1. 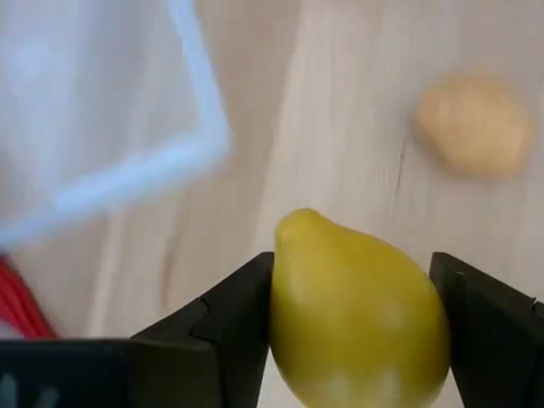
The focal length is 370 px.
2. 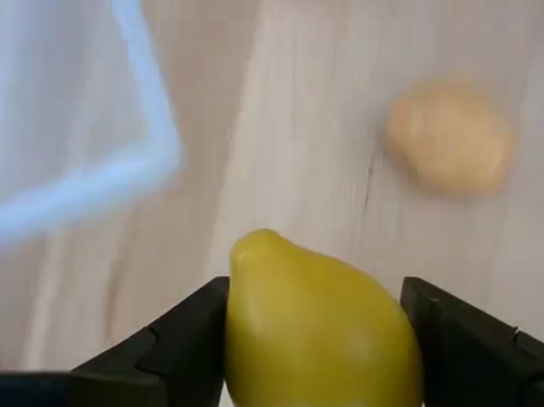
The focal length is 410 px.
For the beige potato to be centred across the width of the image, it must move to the left.
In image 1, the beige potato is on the right.
